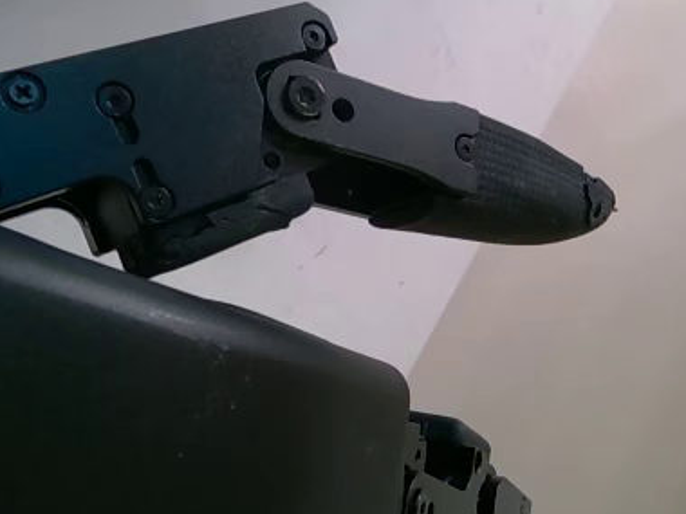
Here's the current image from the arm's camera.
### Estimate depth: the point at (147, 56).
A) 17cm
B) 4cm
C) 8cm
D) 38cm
C) 8cm

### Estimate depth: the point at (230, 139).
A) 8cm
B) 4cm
A) 8cm

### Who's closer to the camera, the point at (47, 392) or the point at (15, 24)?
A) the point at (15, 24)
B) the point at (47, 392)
B) the point at (47, 392)

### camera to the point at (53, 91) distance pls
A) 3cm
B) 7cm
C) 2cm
B) 7cm

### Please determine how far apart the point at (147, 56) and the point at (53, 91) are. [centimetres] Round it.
1cm

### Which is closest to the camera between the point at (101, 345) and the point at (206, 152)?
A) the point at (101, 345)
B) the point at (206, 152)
A) the point at (101, 345)

